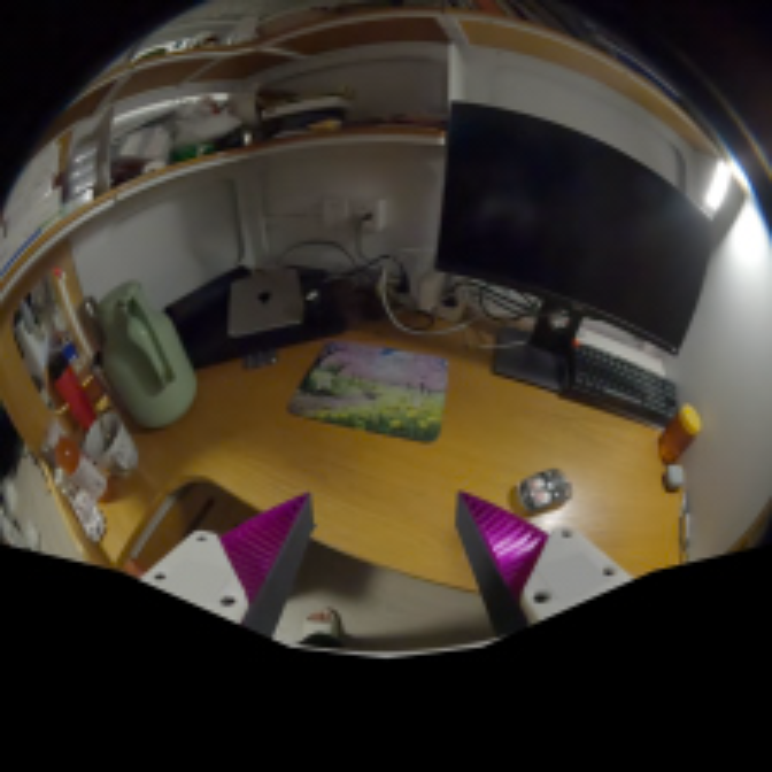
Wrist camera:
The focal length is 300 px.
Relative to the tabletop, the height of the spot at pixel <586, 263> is 10.8in.
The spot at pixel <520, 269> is 8.7in above the tabletop.
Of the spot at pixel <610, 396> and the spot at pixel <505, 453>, the spot at pixel <505, 453> is lower.
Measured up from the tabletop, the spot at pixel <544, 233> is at 11.8in.
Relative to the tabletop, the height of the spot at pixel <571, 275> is 9.5in.
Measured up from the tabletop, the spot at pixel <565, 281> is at 8.9in.
